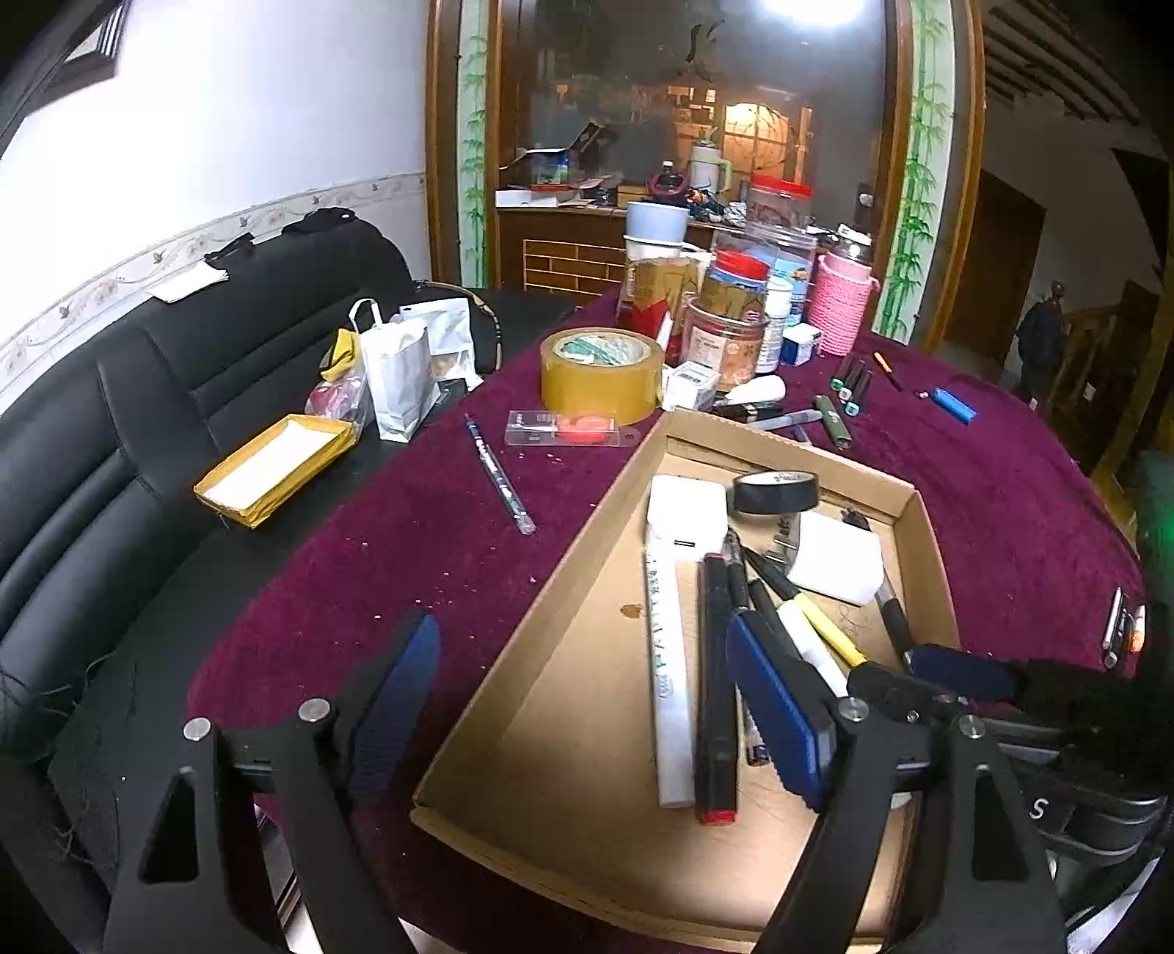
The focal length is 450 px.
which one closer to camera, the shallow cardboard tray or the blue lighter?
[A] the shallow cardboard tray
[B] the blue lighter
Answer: A
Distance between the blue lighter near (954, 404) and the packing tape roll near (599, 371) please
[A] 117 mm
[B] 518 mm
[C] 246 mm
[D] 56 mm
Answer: B
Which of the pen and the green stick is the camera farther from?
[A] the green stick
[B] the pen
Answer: A
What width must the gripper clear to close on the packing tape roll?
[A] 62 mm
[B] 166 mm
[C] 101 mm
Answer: C
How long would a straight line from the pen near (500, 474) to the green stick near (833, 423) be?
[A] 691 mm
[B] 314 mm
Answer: B
